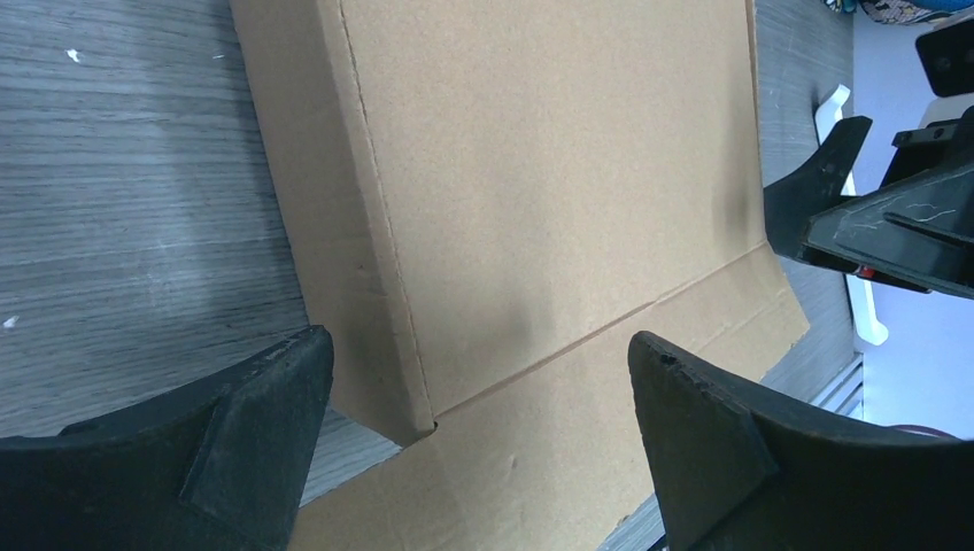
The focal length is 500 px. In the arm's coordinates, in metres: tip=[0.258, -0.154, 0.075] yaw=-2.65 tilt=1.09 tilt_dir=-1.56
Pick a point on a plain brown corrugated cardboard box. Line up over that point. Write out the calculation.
Plain brown corrugated cardboard box: pixel (512, 140)
Where the gripper would land: (475, 337)
Offset right in the picture ≈ 0.013 m
Offset up in the picture ≈ 0.063 m
Picture right, in the arm's axes = (cos(yaw), sin(yaw)) = (cos(-2.65), sin(-2.65)) = (-0.882, -0.472)
Picture up, in the arm's axes = (-sin(yaw), cos(yaw)) = (0.472, -0.882)
Move = offset right × picture right + offset up × picture up = 0.013 × (-0.882, -0.472) + 0.063 × (0.472, -0.882) = (0.018, -0.062) m
New position = tip + move = (0.258, -0.154) + (0.018, -0.062) = (0.276, -0.216) m
Length of the move = √(0.018² + (-0.062)²) = 0.065 m
Lined up to begin with (within 0.02 m)? 0.065 ≥ 0.02, so no
